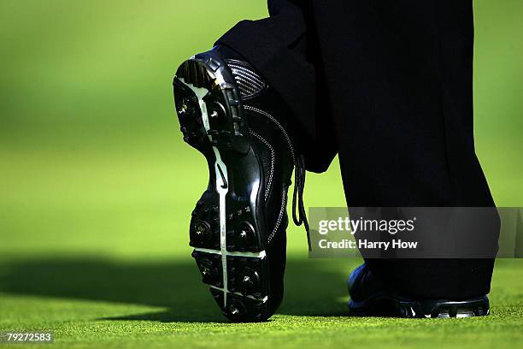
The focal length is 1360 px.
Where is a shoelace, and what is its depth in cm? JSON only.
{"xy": [300, 198], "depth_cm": 149.6}
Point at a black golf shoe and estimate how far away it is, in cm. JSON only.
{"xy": [237, 180], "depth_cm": 142.6}
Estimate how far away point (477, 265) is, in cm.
141.2
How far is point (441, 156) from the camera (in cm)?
141.2
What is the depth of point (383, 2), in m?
1.427
